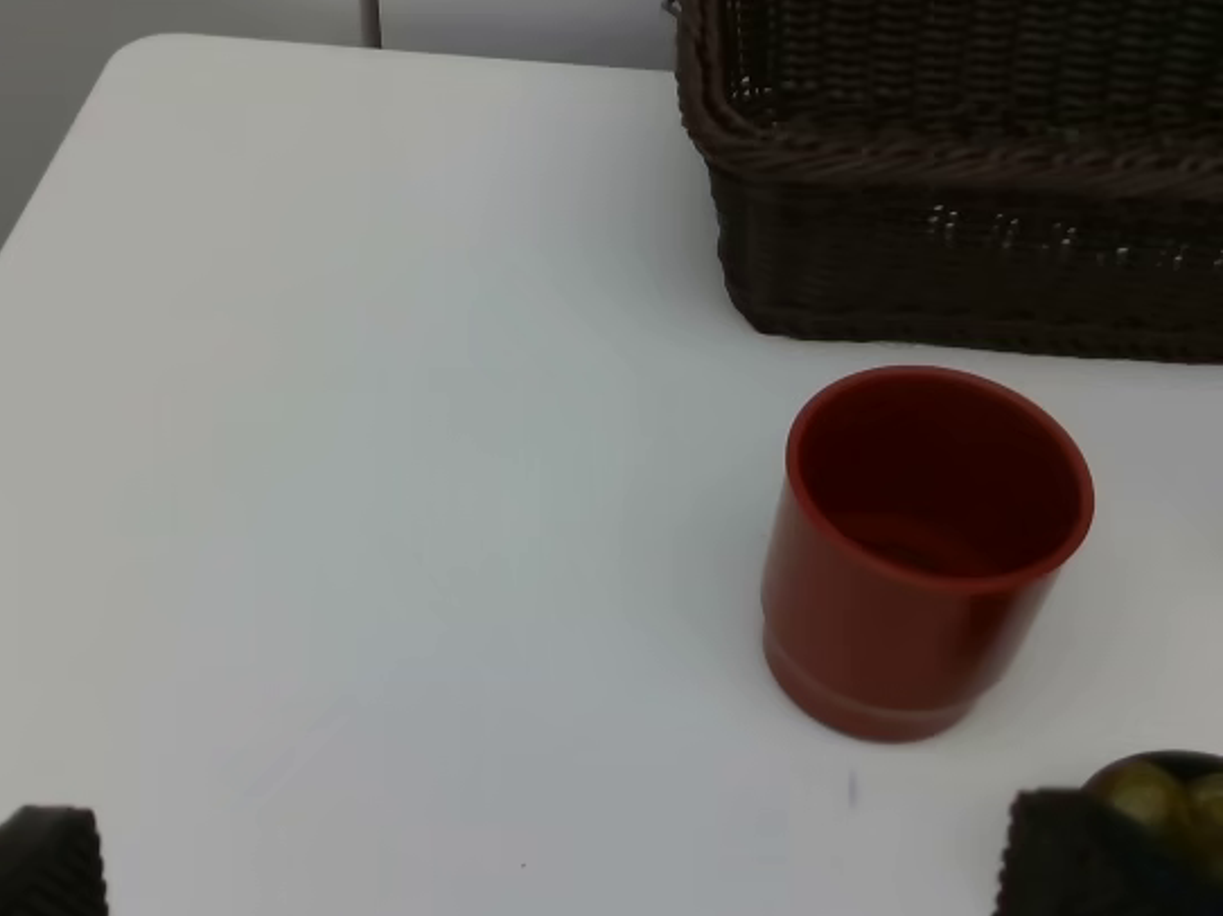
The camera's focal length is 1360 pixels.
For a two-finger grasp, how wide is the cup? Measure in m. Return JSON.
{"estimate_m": 0.074}
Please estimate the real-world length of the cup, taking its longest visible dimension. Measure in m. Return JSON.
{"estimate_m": 0.108}
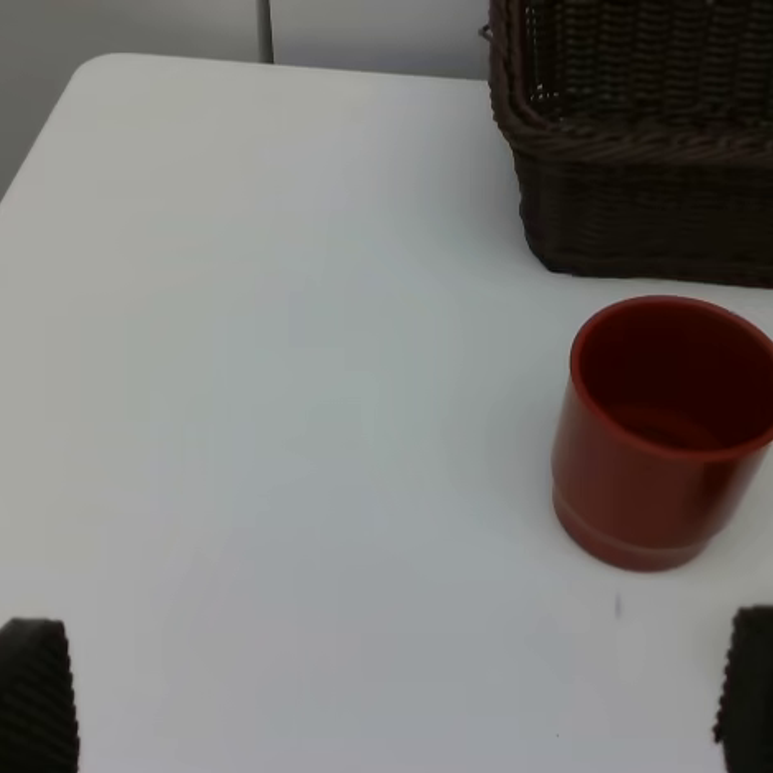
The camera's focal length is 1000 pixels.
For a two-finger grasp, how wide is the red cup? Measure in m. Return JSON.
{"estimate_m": 0.073}
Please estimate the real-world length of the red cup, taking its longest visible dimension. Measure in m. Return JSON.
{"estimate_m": 0.109}
